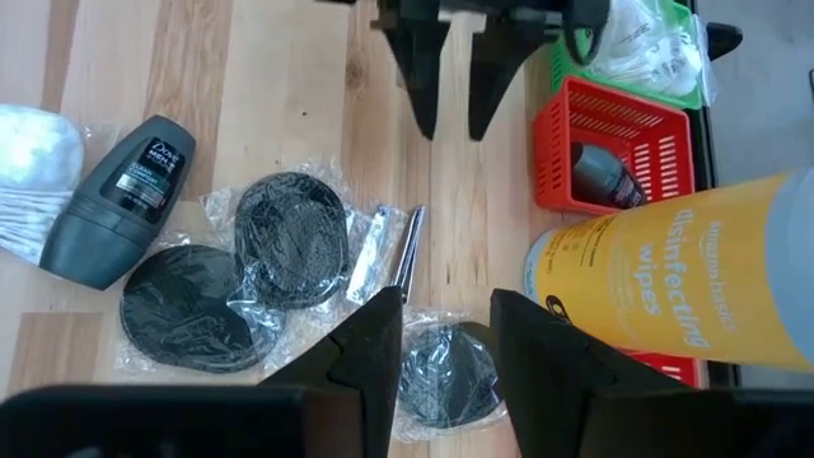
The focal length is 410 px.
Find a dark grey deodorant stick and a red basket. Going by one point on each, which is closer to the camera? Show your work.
Dark grey deodorant stick: at (121, 196), depth ~ 22.5 cm
Red basket: at (611, 158), depth ~ 36.7 cm
Compare the depths: 22.5 < 36.7
Closer to the camera: dark grey deodorant stick
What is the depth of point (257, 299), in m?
0.265
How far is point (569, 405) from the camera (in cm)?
6.4
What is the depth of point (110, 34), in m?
0.270
